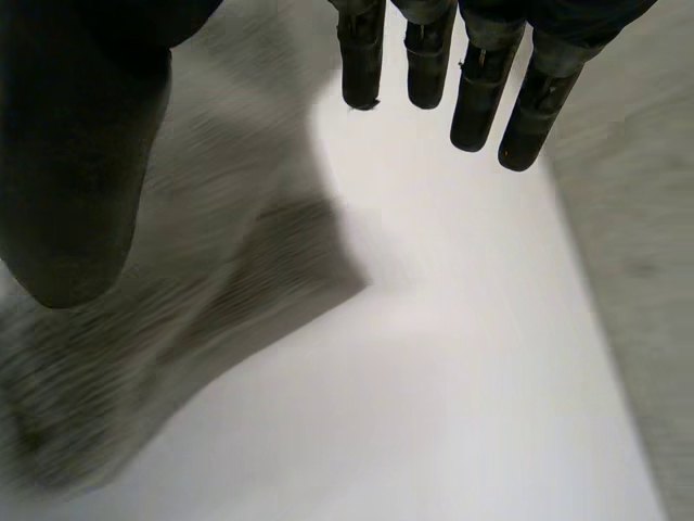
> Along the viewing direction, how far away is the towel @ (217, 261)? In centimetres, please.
In camera coordinates, the towel @ (217, 261) has a depth of 22.1 centimetres.
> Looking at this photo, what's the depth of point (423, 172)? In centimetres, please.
Relative to the camera, point (423, 172) sits at a depth of 40.1 centimetres.
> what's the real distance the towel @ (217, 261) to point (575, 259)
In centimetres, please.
The vector from the towel @ (217, 261) to point (575, 259) has a length of 55.9 centimetres.
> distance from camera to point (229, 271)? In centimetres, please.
The distance from the camera to point (229, 271) is 22.7 centimetres.
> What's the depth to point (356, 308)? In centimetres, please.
Seen from the camera, point (356, 308) lies at a depth of 28.4 centimetres.
